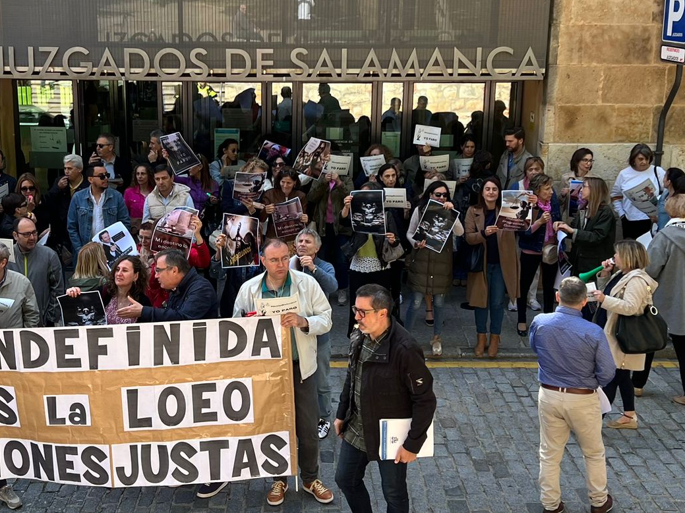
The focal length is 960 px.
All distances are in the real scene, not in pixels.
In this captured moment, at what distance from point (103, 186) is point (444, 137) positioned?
5.22 m

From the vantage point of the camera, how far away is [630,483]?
7758mm

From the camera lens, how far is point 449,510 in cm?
729

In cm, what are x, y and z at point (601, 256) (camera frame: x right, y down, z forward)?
(262, -1, 1007)

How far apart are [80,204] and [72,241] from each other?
0.50m

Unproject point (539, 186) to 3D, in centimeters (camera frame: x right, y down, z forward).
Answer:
(203, -73, 1021)

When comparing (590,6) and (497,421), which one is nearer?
(497,421)

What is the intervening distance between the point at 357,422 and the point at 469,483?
1.80m

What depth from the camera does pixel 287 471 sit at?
7.00m

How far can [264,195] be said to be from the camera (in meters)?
10.5

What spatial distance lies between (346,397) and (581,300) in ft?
5.70

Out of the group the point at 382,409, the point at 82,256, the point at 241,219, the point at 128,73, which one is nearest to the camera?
the point at 382,409

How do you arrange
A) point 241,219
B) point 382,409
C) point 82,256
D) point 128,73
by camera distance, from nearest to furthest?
point 382,409
point 82,256
point 241,219
point 128,73

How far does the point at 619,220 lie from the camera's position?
10.9 meters

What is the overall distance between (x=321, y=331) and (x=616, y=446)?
3.05 m

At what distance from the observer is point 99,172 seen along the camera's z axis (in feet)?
33.2

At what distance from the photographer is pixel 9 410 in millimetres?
6789

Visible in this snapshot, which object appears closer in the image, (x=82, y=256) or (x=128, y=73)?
(x=82, y=256)

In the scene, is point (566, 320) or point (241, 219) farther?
point (241, 219)

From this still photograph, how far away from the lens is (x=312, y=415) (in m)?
7.15

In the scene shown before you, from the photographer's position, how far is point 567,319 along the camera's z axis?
6846 millimetres

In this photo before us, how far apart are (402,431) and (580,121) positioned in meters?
7.19

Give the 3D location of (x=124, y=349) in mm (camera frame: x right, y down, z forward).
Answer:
(-1548, 659, 6735)
